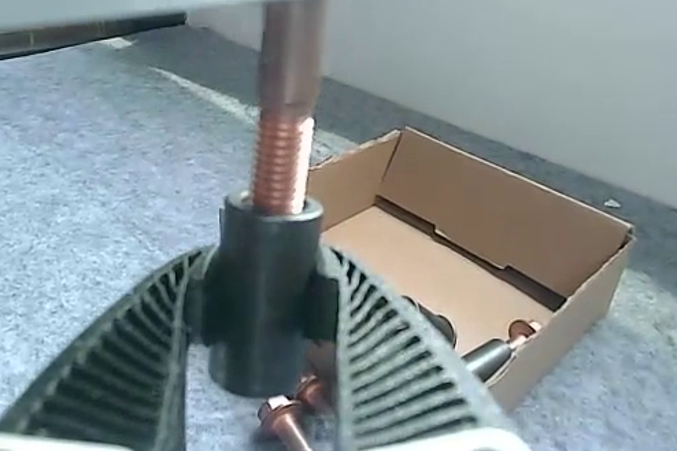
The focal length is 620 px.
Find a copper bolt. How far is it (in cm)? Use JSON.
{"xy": [280, 411], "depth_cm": 25.0}
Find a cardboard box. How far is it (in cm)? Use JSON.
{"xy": [469, 237], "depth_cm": 36.8}
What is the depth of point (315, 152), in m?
0.486
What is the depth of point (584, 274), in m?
0.324
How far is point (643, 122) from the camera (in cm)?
43.7
